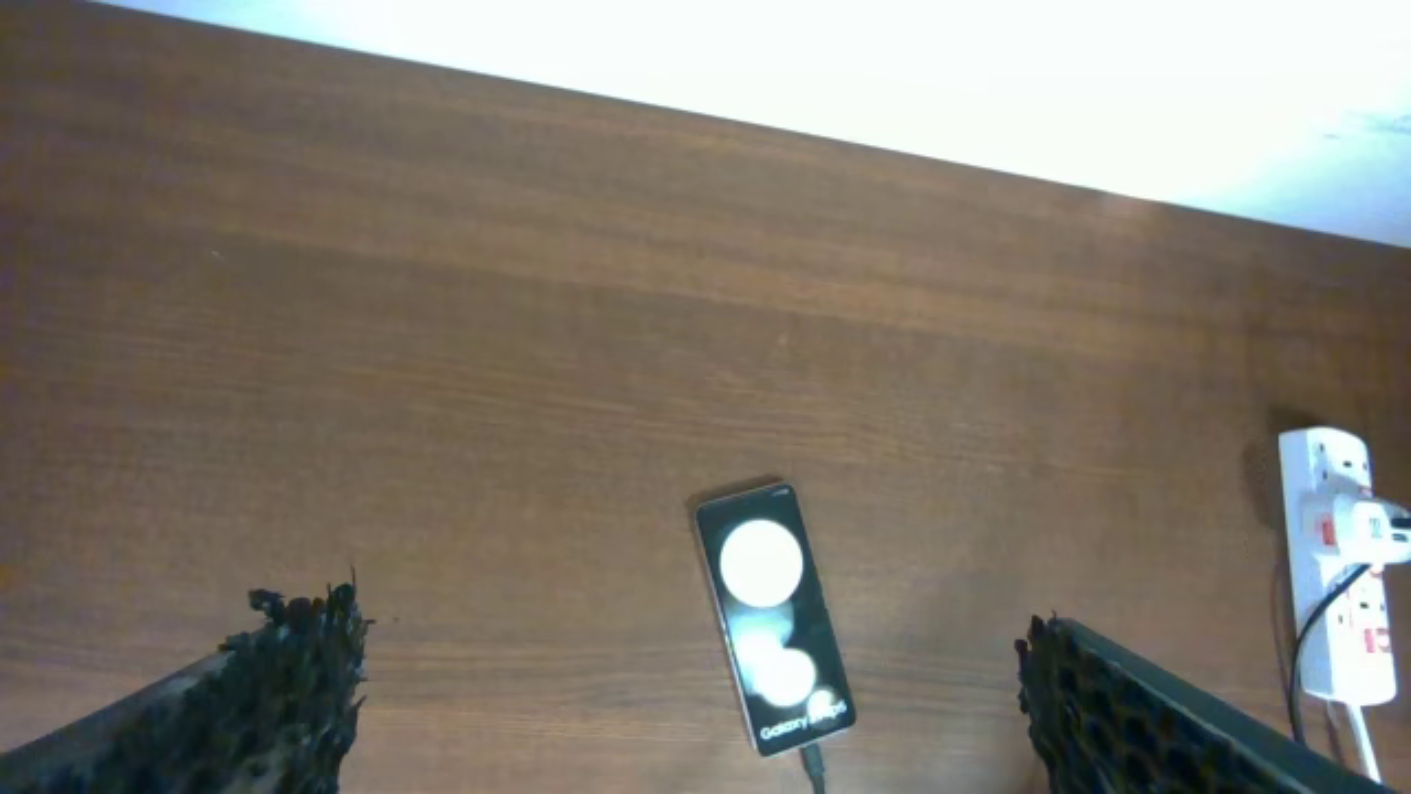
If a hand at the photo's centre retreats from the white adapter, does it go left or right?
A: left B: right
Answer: A
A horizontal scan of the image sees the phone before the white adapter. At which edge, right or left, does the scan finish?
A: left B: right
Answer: B
